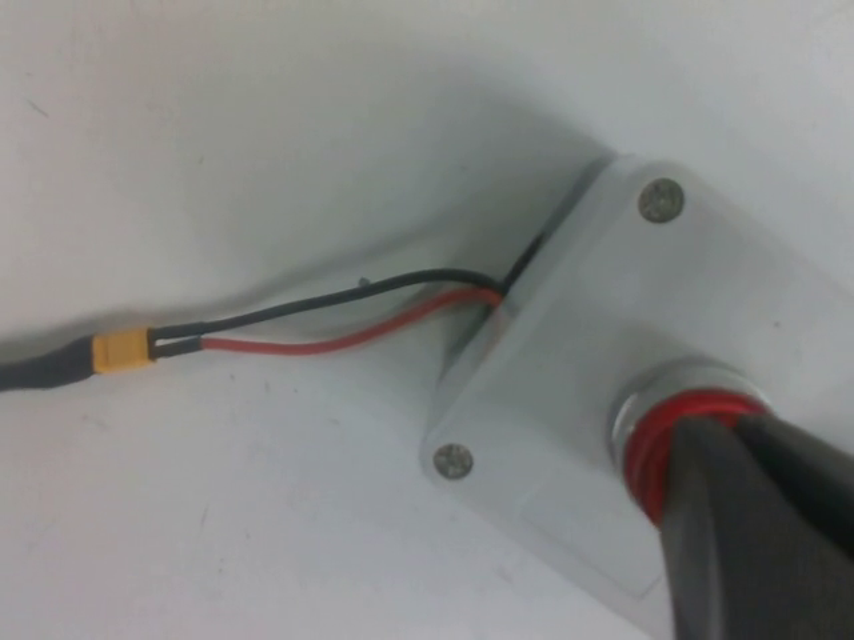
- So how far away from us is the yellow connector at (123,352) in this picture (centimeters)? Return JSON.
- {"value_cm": 22}
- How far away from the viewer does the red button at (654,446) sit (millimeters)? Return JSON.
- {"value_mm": 126}
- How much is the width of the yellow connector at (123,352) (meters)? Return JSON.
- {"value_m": 0.01}
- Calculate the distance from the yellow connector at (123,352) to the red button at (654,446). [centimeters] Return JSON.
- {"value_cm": 15}
